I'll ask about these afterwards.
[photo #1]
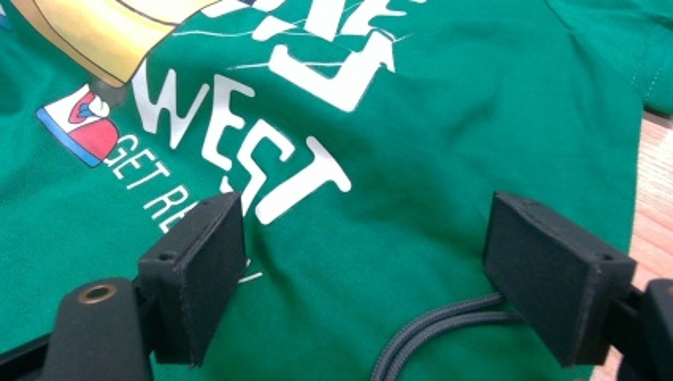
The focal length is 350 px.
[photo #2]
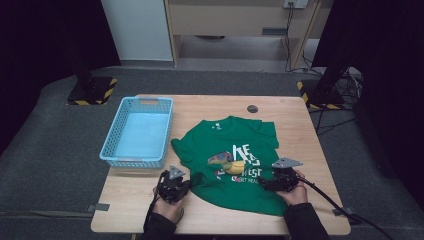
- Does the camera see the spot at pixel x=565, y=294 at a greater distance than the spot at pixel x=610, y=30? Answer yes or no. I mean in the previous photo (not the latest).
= No.
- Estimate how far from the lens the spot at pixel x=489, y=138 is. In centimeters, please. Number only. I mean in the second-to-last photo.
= 13.4
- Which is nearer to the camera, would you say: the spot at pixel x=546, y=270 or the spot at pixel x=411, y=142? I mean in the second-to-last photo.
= spot at pixel x=546, y=270
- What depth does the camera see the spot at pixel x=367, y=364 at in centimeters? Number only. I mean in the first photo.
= 8.2
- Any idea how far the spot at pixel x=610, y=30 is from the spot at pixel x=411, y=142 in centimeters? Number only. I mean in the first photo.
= 12.0
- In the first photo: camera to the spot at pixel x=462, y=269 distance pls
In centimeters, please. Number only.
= 9.2
